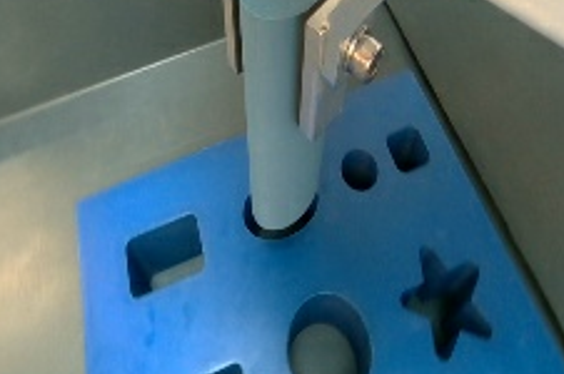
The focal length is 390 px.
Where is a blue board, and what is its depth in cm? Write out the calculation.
Position in the image: (398, 220)
Edge pixels: (84, 284), (520, 276)
Apparent size = sqrt((520 - 84)**2 + (284 - 276)**2) = 436 px
Real size ~ 24.2 cm
Depth = focal length * real size / apparent size = 390 * 24.2 / 436 = 21.6 cm
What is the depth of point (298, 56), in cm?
12.4
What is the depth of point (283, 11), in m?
0.115
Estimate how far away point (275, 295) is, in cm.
21.3
